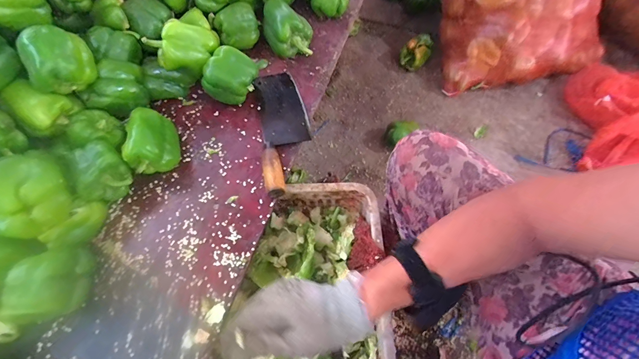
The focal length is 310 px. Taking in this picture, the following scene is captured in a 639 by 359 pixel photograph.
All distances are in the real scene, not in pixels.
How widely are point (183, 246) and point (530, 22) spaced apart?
1.011 metres

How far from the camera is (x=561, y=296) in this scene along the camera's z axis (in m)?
0.341

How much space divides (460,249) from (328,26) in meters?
0.600

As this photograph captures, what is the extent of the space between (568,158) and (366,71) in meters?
0.674

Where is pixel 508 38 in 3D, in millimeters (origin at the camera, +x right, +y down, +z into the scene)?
(537, -401, 868)

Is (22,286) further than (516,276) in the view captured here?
Yes

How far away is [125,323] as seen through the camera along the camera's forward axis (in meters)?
0.444

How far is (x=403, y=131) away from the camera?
863 millimetres

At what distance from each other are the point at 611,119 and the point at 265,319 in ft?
3.496

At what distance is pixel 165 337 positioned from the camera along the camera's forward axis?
17.01 inches

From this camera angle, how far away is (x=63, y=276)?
0.415 meters

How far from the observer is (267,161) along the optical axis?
520mm

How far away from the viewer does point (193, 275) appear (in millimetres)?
468

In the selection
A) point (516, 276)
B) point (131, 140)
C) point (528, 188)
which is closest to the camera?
point (528, 188)

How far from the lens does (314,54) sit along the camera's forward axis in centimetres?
66.9

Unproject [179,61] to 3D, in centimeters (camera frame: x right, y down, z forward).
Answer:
(-24.3, -20.5, 53.0)

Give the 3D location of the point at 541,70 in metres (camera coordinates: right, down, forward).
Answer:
(0.679, -0.334, 0.936)

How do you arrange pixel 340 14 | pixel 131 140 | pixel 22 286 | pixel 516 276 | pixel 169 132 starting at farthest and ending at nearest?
pixel 340 14, pixel 169 132, pixel 131 140, pixel 22 286, pixel 516 276

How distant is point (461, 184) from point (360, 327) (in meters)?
0.205

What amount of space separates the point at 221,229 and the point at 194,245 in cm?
4.7

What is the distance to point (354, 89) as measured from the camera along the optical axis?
1.063 metres

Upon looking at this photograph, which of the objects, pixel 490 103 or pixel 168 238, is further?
pixel 490 103
